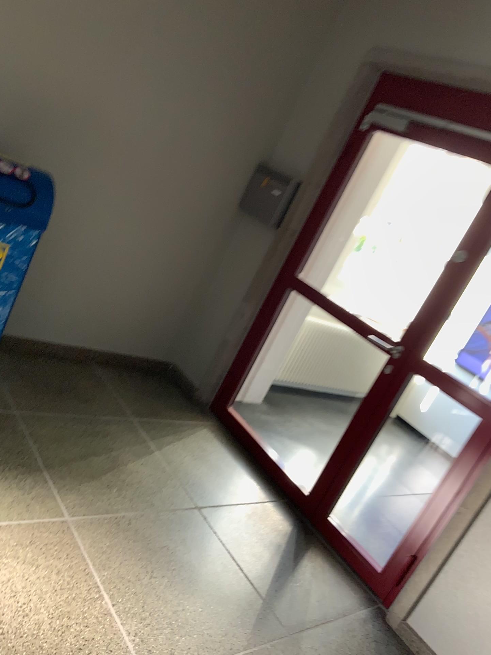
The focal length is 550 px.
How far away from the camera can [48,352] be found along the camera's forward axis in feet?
10.9

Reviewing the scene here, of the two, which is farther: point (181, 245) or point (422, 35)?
point (181, 245)

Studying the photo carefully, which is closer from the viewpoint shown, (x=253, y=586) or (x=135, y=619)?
(x=135, y=619)

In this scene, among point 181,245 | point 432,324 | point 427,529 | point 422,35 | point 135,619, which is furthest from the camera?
point 181,245

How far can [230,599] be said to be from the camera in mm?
2190

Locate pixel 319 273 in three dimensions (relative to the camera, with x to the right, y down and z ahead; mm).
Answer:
(556, -404, 4095)

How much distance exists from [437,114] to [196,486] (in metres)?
2.31

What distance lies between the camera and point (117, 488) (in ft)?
8.15

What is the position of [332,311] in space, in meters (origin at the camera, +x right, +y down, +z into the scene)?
(0.47, -0.08, 2.98)

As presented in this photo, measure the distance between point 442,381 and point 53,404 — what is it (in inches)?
77.8

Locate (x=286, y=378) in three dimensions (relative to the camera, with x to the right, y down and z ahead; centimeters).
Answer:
(35, 43, 464)

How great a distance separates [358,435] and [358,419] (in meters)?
0.08

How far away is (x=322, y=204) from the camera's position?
11.0ft

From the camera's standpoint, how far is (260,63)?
3.30 m

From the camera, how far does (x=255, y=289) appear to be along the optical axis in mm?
3552

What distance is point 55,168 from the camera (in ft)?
9.53

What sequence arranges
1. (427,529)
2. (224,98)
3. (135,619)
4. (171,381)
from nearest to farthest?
1. (135,619)
2. (427,529)
3. (224,98)
4. (171,381)

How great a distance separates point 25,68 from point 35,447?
5.84ft

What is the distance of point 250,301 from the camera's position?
3571 mm

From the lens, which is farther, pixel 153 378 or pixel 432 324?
pixel 153 378

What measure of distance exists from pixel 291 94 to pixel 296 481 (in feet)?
8.52

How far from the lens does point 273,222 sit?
11.6ft

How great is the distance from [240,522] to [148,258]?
1.72 metres
